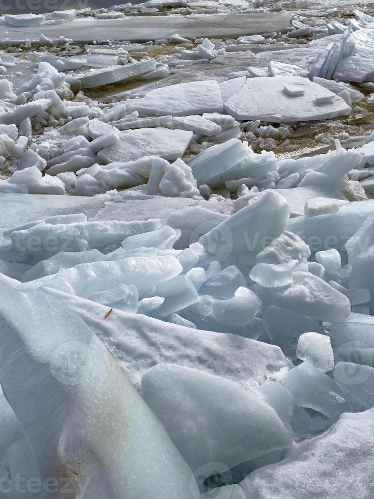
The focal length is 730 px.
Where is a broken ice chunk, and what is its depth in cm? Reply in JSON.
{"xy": [211, 417], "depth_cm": 241.7}
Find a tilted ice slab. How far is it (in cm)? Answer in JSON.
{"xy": [176, 344], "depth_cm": 273.3}
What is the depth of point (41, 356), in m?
2.39
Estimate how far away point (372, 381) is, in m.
2.63
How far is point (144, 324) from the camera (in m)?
2.77
